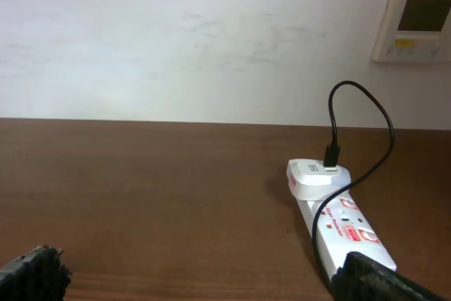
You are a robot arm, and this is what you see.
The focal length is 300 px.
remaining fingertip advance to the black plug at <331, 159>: 0.26 m
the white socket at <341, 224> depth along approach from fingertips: 0.19 m
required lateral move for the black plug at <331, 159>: right
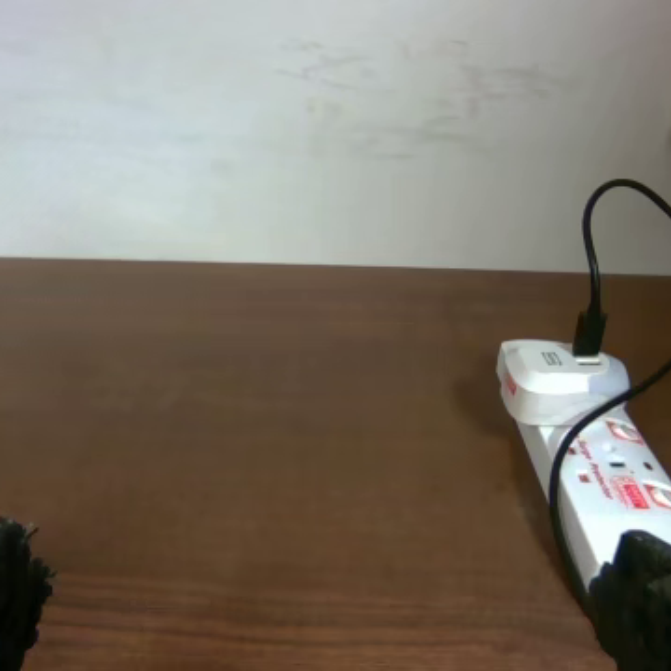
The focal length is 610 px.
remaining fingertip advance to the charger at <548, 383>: 0.23 m
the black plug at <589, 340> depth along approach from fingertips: 0.26 m
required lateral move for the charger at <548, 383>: right
